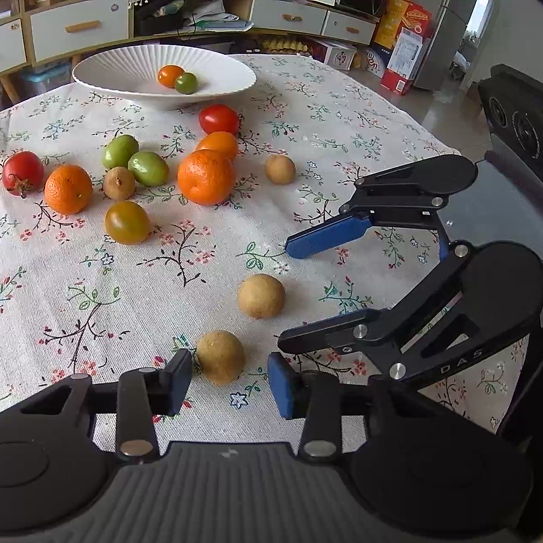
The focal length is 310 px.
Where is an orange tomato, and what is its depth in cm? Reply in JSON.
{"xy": [170, 75], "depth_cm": 29.8}
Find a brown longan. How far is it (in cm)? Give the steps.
Location: (220, 356)
Edges: (209, 332), (233, 381)
Span in pixels = √((233 - 209)² + (381 - 332)²) = 55 px
True span ≈ 2.7 cm
Depth = focal length × true span / span in pixels = 310 × 2.7 / 55 = 15.2 cm
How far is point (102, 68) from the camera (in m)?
0.28
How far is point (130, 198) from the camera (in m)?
0.22
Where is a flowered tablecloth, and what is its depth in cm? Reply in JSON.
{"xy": [30, 293], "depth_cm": 17.2}
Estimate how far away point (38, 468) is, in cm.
4.3
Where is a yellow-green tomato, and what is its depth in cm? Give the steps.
Location: (127, 222)
Edges: (112, 239), (143, 208)
Span in pixels = √((143 - 112)² + (239 - 208)²) = 44 px
True span ≈ 2.8 cm
Depth = focal length × true span / span in pixels = 310 × 2.8 / 44 = 19.7 cm
